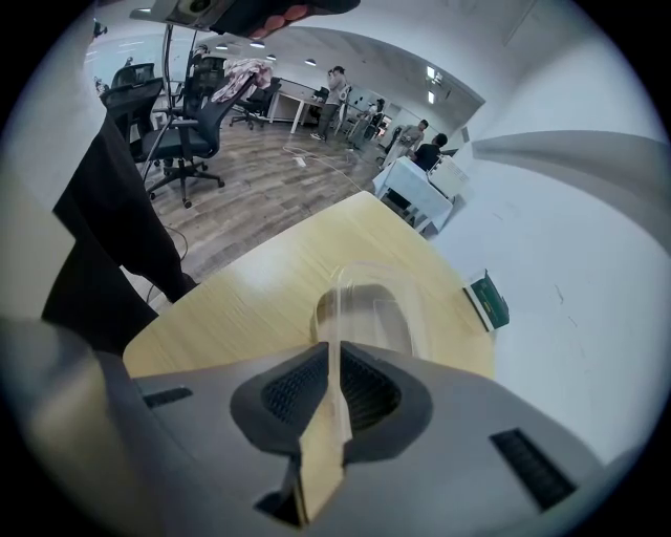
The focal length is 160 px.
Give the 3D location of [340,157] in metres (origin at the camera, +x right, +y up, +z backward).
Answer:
(0.094, 1.976, -2.541)

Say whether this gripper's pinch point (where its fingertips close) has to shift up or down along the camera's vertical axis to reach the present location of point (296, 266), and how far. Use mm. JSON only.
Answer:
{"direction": "up", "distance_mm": 52}

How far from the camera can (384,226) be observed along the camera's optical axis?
37.1cm

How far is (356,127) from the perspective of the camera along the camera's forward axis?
328.6 cm

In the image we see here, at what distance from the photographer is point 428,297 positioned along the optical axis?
11.71 inches

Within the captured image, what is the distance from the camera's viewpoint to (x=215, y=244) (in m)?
0.874

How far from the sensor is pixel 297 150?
81.18 inches

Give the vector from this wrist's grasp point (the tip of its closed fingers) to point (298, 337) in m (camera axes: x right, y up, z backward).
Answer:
(-0.035, -0.029, -0.064)

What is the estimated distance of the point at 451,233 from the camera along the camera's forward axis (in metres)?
1.007

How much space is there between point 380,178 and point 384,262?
3.868 feet

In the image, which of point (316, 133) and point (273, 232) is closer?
point (273, 232)

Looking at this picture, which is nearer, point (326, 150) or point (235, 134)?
point (235, 134)

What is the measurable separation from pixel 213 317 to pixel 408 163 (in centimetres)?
166.3

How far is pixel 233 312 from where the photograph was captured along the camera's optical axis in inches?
6.12

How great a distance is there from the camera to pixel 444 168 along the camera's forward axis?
93.8cm

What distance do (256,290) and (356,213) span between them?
27.2cm

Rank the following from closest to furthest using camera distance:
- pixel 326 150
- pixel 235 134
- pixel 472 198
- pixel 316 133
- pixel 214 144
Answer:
pixel 214 144
pixel 472 198
pixel 235 134
pixel 326 150
pixel 316 133

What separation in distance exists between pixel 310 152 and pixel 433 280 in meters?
2.693

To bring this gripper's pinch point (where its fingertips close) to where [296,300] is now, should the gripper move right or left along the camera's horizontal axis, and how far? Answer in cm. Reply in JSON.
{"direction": "left", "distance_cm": 4.2}

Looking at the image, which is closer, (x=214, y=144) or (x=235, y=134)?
(x=214, y=144)

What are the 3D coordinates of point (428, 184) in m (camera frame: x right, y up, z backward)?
(0.724, 0.639, -1.039)

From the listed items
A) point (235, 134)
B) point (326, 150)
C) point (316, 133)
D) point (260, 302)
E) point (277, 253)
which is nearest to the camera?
point (260, 302)

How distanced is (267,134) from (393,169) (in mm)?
2335

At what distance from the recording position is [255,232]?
1.051 meters

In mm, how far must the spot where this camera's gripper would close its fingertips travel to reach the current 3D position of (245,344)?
99

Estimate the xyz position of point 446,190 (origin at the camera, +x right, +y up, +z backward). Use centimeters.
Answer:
(87.7, 60.0, -102.3)

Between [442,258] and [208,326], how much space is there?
54.9 centimetres
